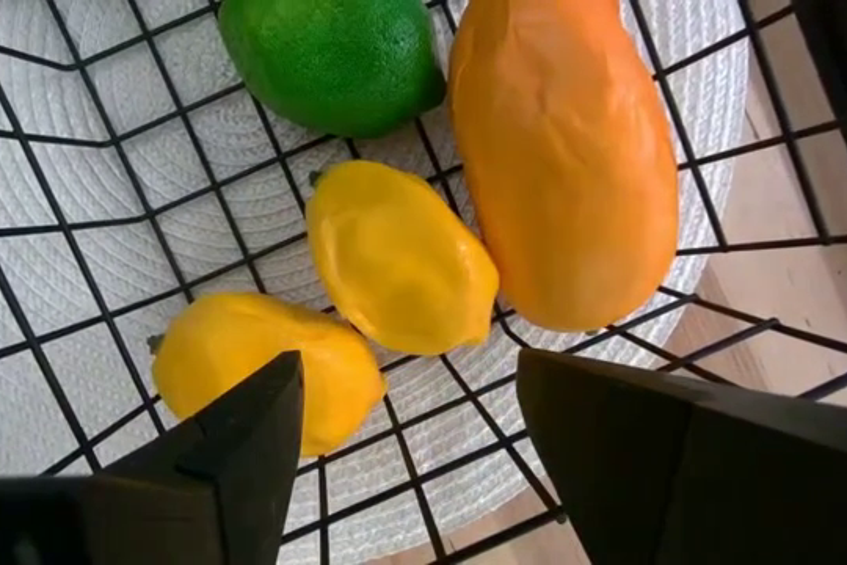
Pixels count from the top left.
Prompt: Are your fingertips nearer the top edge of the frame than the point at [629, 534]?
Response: yes

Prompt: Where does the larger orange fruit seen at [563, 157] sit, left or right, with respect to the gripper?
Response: right

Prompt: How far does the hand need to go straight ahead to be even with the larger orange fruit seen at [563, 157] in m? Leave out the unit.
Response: 0.041

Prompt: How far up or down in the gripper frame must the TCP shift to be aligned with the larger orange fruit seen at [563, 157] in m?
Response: up by 0.040

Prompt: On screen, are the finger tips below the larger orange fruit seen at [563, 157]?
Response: yes

